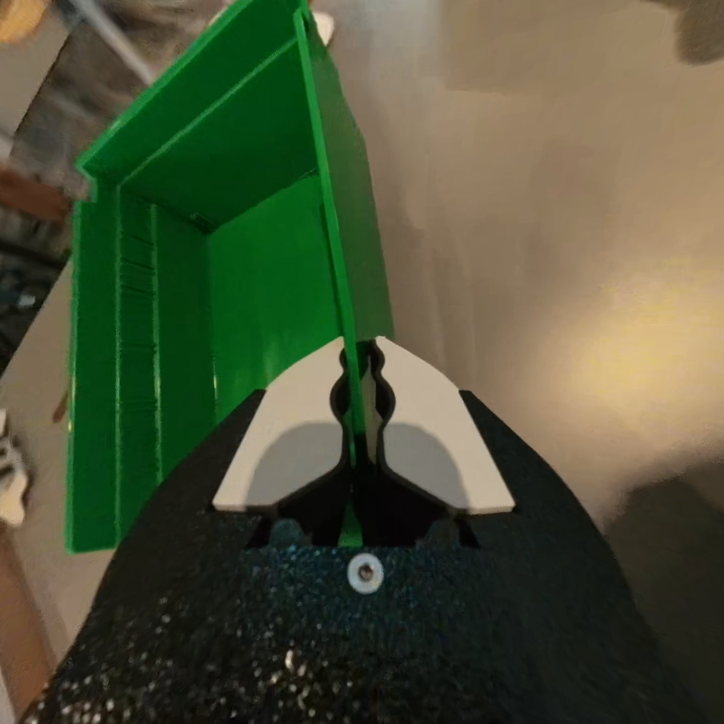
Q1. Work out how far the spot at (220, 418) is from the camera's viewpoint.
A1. 27.0cm.

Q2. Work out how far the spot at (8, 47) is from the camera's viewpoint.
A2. 215.7cm.

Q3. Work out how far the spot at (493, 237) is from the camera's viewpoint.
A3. 22.5cm.

